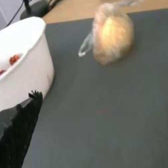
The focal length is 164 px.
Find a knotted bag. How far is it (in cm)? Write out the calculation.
Pixel: (111, 37)
Endpoints: (94, 17), (134, 35)
Apparent size = sqrt((134 - 94)^2 + (35 - 17)^2) = 44 px
Actual size: about 8.9 cm
Distance = focal length * actual size / apparent size = 164 * 8.9 / 44 = 33.2 cm
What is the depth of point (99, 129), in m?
0.273
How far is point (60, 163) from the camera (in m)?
0.263
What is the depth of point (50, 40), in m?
0.515
